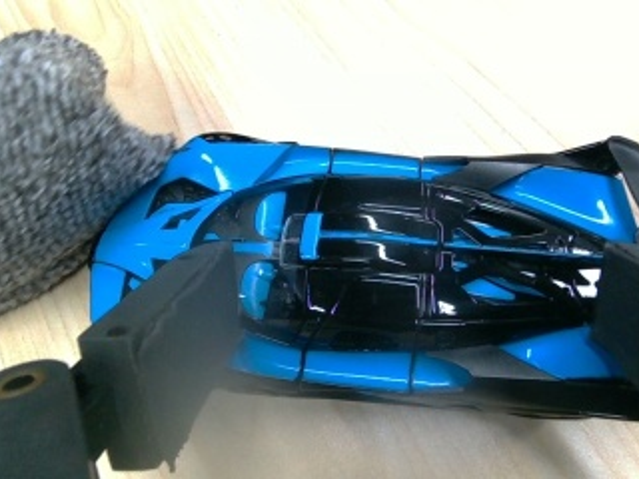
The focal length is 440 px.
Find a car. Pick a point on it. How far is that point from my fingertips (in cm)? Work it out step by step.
Where the fingertips would meet: at (413, 264), depth ≈ 11.2 cm
Car: at (418, 262), depth ≈ 9.6 cm
Forward = object depth − fingertip depth = 9.6 − 11.2 = -1.6 cm
Right of the fingertips ≈ 0.0 cm
Down from the fingertips ≈ -0.1 cm
Straight-line distance = √(forward² + right² + down²) = √((-1.6)² + 0.0² + (-0.1)²) = 1.6 cm
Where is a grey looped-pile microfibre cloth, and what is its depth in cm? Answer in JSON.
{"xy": [54, 160], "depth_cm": 10.3}
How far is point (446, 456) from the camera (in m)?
0.11
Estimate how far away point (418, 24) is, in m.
0.18
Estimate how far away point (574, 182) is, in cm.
10.8
